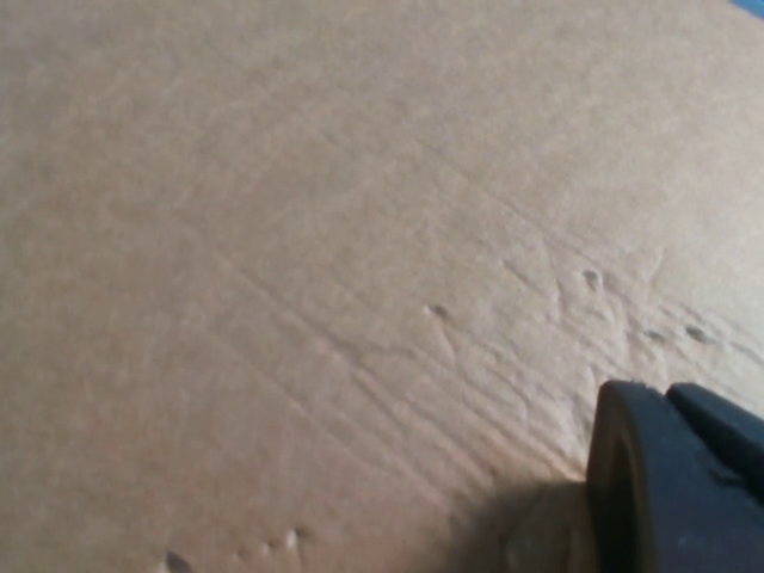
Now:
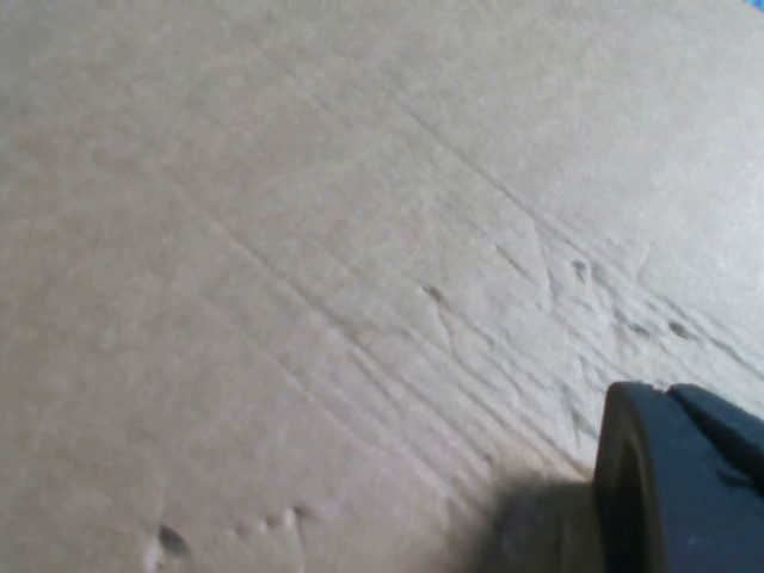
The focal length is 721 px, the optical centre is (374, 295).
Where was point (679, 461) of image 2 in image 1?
on the gripper
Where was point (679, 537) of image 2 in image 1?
on the gripper
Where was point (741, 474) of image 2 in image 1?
on the gripper
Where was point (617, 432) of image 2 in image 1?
on the gripper
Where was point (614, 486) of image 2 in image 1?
on the gripper
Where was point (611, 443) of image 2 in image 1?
on the gripper
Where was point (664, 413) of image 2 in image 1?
on the gripper
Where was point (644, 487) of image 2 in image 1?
on the gripper
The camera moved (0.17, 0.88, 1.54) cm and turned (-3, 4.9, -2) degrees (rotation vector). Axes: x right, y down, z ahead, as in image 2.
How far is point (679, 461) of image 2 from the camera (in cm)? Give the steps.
In image 1: it moves with the camera, so can't triangulate
Estimated depth ≈ 9.1 cm
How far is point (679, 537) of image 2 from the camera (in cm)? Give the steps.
In image 1: it moves with the camera, so can't triangulate
Estimated depth ≈ 7.3 cm
